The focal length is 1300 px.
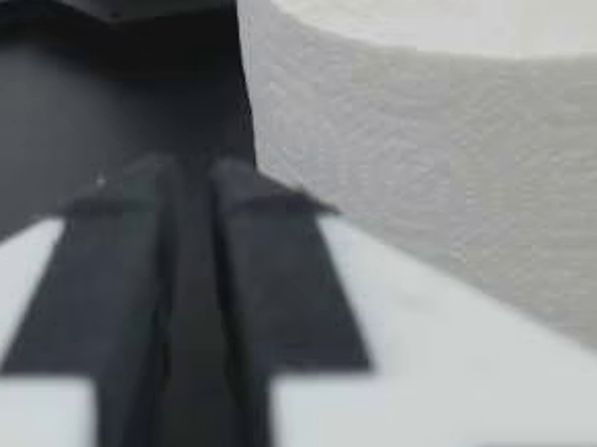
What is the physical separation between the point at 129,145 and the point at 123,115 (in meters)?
0.031

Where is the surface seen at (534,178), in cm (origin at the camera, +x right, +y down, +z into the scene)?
(5.1, -1.0, 29.1)

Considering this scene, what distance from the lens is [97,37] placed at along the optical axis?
32.79 inches

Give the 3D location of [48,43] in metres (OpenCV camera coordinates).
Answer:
(-0.162, -0.117, 0.835)

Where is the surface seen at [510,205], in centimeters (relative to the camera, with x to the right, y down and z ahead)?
(4.7, -0.4, 29.7)

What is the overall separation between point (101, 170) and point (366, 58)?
1.533ft

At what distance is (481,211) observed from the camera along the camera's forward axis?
0.300 m

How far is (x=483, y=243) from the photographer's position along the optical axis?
30.6cm

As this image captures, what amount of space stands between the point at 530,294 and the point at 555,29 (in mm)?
68

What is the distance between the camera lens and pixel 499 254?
307 mm

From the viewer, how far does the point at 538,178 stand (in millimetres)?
291

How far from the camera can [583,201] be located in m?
0.293

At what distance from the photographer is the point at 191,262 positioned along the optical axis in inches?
26.27

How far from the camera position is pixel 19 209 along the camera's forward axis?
28.07 inches

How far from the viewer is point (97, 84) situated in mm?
798
